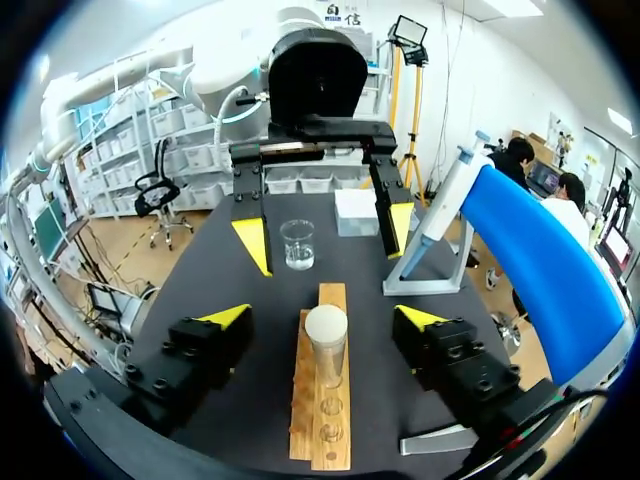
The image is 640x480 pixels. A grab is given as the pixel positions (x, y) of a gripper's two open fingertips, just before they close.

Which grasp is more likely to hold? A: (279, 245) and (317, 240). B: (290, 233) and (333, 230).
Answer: A

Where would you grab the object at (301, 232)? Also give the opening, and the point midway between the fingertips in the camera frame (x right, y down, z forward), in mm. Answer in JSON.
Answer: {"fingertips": [[277, 245], [319, 241]], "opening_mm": 85, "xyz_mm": [-50, 20, 413]}

